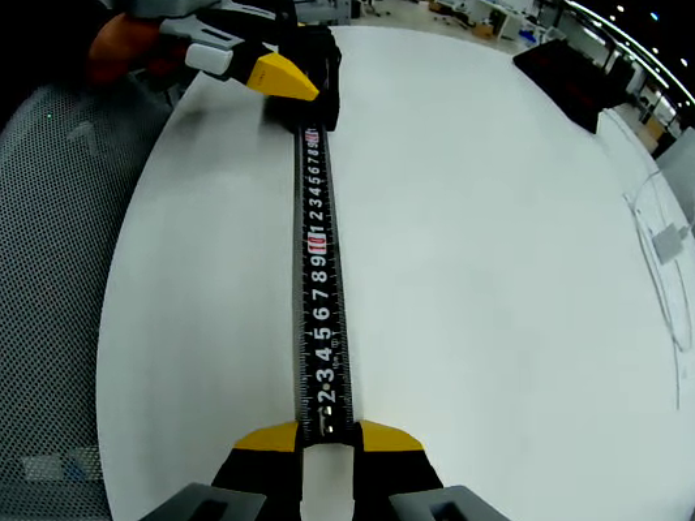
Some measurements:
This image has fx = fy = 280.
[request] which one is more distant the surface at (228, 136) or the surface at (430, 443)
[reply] The surface at (228, 136).
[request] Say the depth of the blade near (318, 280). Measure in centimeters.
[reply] 13.5 cm.
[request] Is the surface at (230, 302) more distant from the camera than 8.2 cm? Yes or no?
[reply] Yes.
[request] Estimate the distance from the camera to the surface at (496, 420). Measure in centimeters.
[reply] 11.8 cm.
